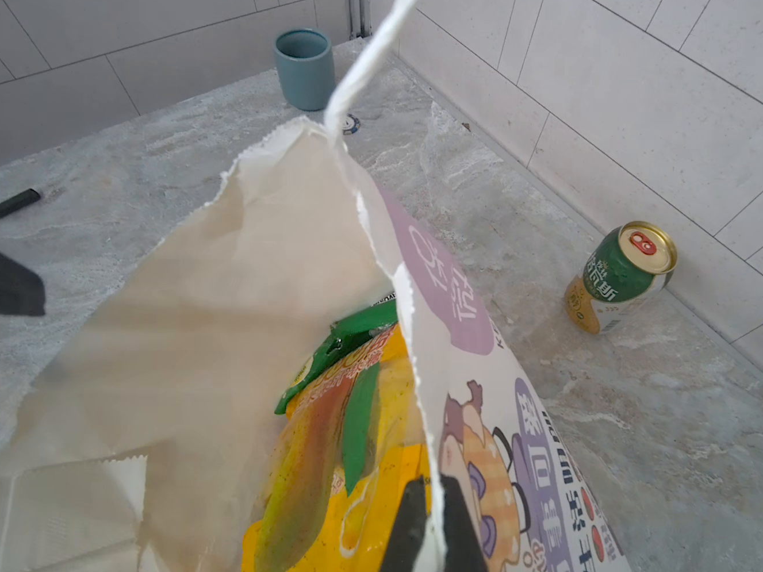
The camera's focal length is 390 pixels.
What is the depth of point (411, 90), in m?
0.606
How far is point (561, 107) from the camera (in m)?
0.483
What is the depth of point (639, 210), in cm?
47.2
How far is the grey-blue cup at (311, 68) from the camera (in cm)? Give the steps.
Physical span ≈ 7.3 cm
Opposite edges: (278, 73), (333, 66)
Apparent span = √((333 − 278)² + (73 − 66)²) = 55 px
Depth = focal length × physical span ÷ apparent span = 390 × 7.3 ÷ 55 = 51.8 cm
